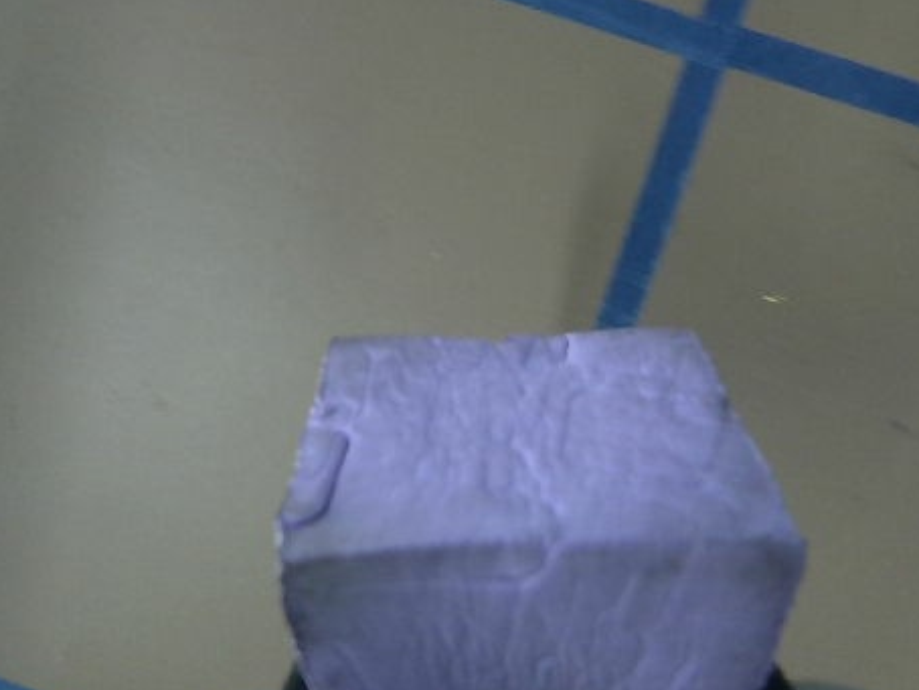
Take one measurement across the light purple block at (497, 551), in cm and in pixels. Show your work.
Real span: about 6.7 cm
Edges: (280, 551), (804, 551)
Apparent span = 804 - 280 = 524 px
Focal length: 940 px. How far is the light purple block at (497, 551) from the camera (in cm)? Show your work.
Depth = focal length * real span / apparent span = 940 * 6.7 / 524 = 12.0 cm
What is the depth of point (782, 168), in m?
0.229
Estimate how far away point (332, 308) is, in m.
0.247
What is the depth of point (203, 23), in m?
0.238
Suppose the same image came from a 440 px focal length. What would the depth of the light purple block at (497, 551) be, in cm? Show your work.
Depth = focal length * real span / apparent span = 440 * 6.7 / 524 = 5.6 cm
